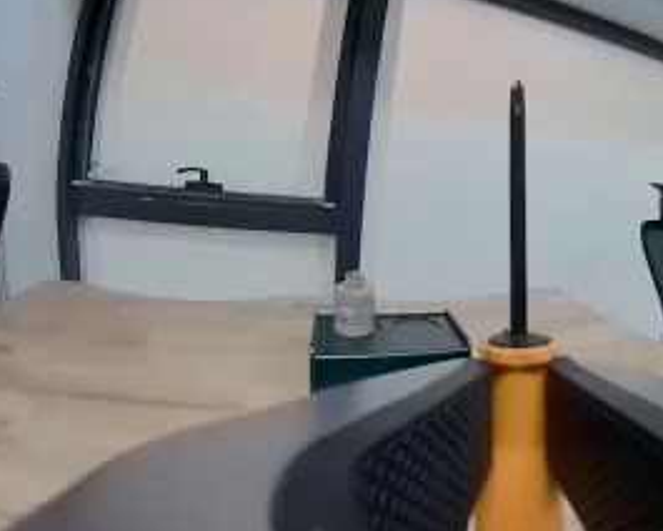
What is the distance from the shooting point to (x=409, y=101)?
1.164 metres

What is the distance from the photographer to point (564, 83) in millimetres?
1134

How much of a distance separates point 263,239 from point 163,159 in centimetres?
38.9

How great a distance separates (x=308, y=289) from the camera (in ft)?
4.261

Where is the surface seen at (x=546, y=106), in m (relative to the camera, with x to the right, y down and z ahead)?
(0.766, -0.589, 1.161)

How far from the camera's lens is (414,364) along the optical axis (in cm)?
56.0

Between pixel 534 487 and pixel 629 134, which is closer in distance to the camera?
pixel 534 487

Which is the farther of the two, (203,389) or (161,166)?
(161,166)

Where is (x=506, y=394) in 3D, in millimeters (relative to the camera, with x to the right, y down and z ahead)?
(47, 40, 102)

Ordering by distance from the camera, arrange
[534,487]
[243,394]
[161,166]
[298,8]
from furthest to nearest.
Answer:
[161,166], [298,8], [243,394], [534,487]

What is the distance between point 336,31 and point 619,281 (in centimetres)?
155.9

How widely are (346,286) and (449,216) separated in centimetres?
77.3

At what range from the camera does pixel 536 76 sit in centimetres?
112.8

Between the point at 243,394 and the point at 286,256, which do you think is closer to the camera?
the point at 243,394

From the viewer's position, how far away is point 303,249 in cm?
126.2

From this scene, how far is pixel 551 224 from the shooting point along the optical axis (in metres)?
1.289

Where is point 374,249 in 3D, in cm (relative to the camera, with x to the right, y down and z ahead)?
(13.8, -5.2, 129.8)

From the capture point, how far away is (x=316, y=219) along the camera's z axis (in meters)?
1.210

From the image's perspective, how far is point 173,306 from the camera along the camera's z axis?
88.1cm

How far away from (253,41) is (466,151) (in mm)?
780

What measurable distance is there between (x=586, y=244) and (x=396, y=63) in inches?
41.56

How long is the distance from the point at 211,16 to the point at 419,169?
32.28 inches

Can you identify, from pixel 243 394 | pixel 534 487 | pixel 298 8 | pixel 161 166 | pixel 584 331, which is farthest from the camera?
pixel 161 166
